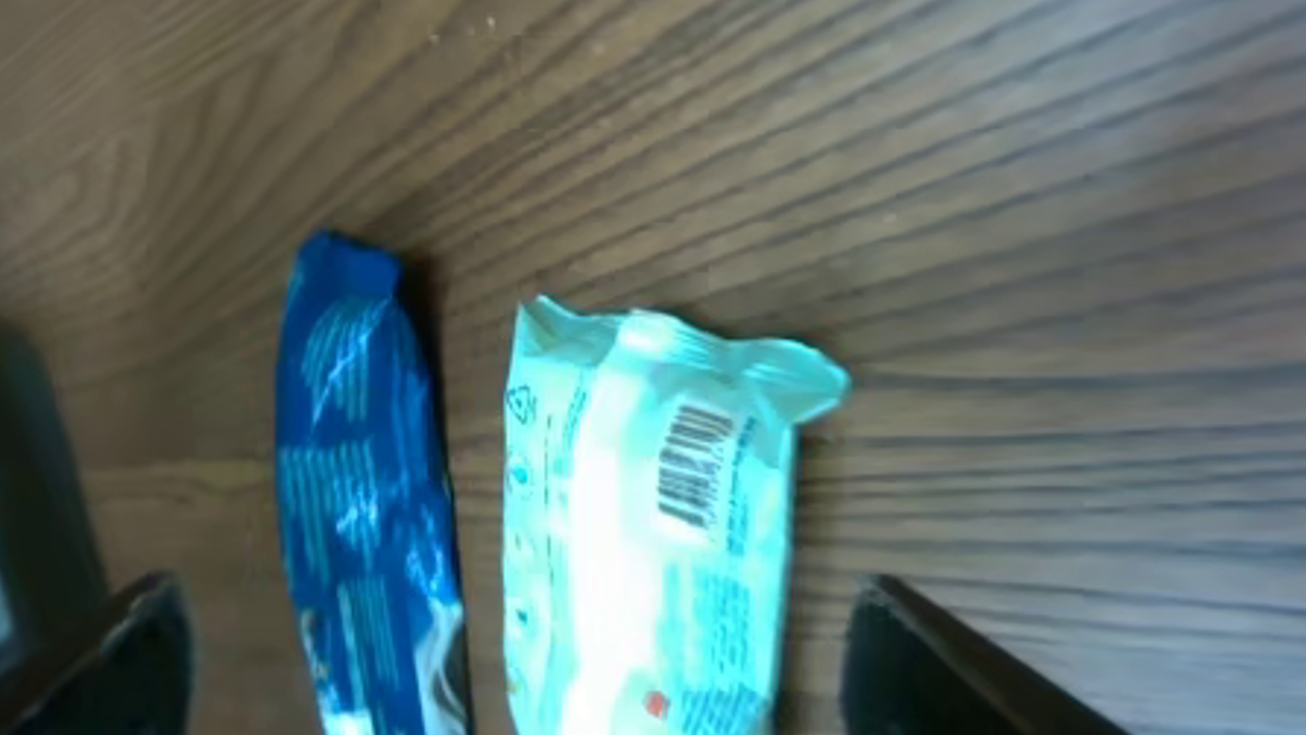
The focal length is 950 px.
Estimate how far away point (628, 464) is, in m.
0.196
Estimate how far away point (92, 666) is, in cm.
7.5
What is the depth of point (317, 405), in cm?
25.3
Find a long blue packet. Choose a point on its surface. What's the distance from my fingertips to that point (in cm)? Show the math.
Where the fingertips would meet: at (510, 625), depth: about 9.5 cm
Long blue packet: at (361, 481), depth: about 25.8 cm
Ahead = object depth - fingertip depth = 25.8 - 9.5 = 16.3 cm
Right of the fingertips: about -4.1 cm
Down from the fingertips: about 2.1 cm
Distance = sqrt(ahead^2 + right^2 + down^2) = sqrt(16.3^2 + (-4.1)^2 + 2.1^2) = 16.9 cm
